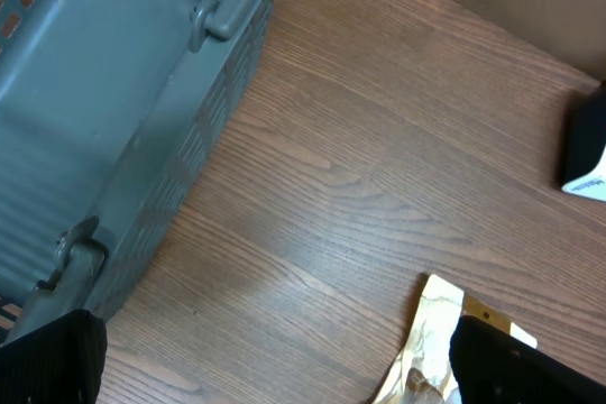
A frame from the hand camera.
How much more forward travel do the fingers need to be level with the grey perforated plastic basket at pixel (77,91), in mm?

For the fingertips to be even with the grey perforated plastic basket at pixel (77,91), the arm must advance 334 mm.

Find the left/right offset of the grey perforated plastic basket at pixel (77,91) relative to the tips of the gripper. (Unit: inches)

Relative to the jaws, the side-to-side position of the grey perforated plastic basket at pixel (77,91) is 8.4 in left.

